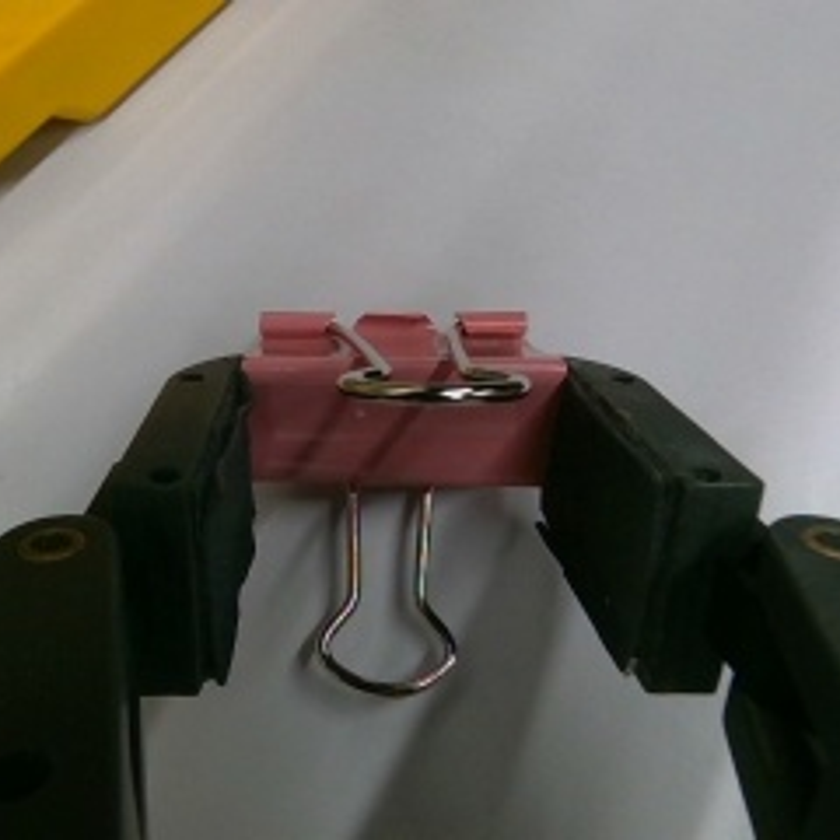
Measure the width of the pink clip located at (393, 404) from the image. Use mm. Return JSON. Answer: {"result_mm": 23}
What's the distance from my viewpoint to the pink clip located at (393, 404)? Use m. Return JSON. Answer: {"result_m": 0.092}
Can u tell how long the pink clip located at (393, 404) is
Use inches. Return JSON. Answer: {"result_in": 1.5}
